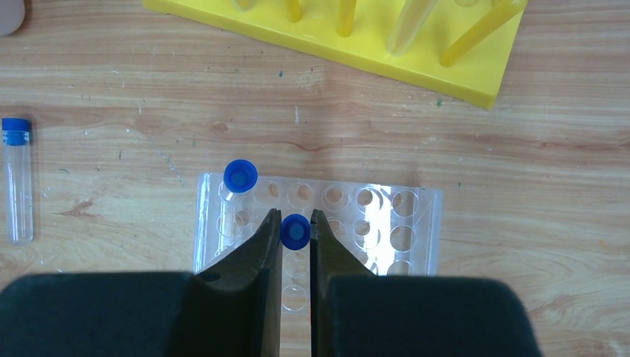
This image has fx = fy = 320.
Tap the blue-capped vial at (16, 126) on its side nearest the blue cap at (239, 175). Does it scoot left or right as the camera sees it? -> Left.
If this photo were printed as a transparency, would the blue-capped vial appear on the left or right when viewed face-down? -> Right.
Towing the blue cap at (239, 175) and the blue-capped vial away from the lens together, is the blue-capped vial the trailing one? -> No.
